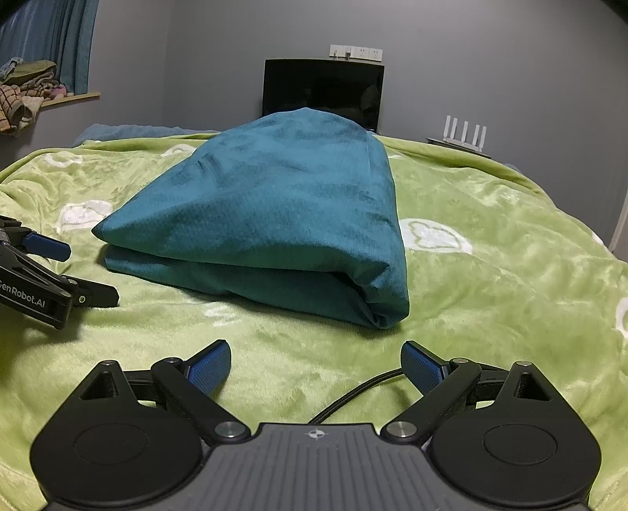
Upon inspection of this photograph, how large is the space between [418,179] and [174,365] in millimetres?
500

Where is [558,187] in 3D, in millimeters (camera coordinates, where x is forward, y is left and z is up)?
(1493, -1690, 606)

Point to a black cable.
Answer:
(351, 394)

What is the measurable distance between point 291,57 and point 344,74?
0.467 meters

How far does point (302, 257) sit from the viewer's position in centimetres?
21.4

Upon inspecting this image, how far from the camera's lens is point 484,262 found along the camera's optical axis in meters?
0.294

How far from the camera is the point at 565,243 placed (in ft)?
1.154

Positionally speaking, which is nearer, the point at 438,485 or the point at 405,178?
the point at 438,485

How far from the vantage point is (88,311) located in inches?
6.95

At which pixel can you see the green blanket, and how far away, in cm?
[510,275], 27.8 cm

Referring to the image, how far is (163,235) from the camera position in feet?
0.752

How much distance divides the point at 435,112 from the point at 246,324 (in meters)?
1.919

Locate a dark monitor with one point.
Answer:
(324, 94)

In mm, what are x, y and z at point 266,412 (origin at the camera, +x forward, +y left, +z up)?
(161, 29, -80)

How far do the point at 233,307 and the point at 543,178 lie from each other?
2.170m

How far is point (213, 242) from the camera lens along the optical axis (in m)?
0.222

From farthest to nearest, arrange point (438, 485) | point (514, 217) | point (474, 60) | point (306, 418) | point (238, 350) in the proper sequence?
1. point (474, 60)
2. point (514, 217)
3. point (238, 350)
4. point (306, 418)
5. point (438, 485)

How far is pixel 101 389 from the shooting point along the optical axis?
0.070m

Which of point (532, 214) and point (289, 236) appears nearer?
point (289, 236)

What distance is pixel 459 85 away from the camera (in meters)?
1.454

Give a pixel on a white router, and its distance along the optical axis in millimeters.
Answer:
(463, 135), 1595 millimeters
